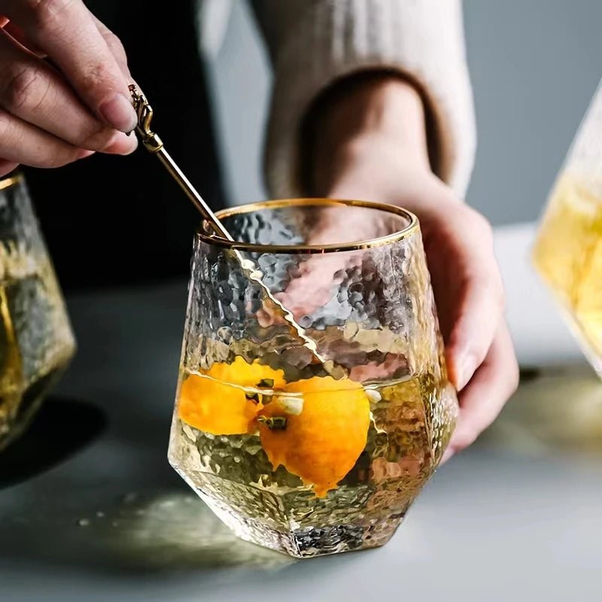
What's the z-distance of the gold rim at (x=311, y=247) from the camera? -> Relative to the camera, the gold rim at (x=311, y=247) sits at a depth of 0.40 m.
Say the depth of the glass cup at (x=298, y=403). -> From the viewpoint of this photo, the glass cup at (x=298, y=403) is 0.41 m away.
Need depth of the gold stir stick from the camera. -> The z-distance from the camera to the gold stir stick is 0.44 m.
